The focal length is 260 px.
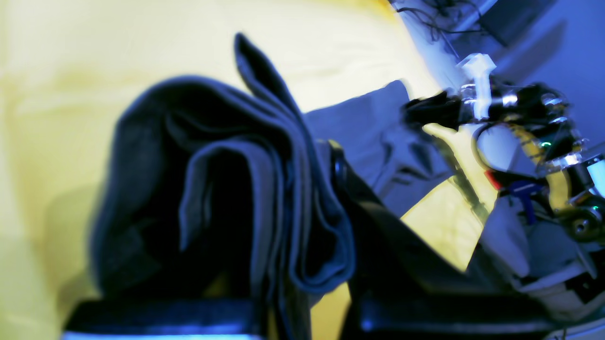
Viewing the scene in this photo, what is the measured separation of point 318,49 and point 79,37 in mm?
305

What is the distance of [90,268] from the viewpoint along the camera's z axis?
15.6cm

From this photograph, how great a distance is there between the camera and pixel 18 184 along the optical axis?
15.6 cm

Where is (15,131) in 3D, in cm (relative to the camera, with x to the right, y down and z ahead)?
(-19.7, -2.8, 16.9)

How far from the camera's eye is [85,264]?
0.156 m

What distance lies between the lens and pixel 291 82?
0.349 metres

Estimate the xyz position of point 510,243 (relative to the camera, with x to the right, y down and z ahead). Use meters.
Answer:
(0.955, 0.336, 1.199)

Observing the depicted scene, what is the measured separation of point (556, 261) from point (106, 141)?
158.4 cm

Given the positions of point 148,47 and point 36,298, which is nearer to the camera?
point 36,298

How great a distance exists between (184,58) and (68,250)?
0.203 meters

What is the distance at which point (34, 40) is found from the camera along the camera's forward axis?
197mm

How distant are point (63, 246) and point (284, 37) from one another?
353 mm

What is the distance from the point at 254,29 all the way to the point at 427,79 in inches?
18.20

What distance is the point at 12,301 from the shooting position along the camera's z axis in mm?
133

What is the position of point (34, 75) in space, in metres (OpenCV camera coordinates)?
(-0.204, -0.073, 0.188)

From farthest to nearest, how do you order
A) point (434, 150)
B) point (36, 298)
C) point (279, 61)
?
1. point (434, 150)
2. point (279, 61)
3. point (36, 298)

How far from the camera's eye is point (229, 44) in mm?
313

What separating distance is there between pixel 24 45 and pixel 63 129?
0.258ft

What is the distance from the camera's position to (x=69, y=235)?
15.7 cm

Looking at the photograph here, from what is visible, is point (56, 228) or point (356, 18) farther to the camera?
point (356, 18)

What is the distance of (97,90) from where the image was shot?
206 millimetres

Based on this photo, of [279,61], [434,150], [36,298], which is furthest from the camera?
[434,150]

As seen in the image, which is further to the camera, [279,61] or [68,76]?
[279,61]
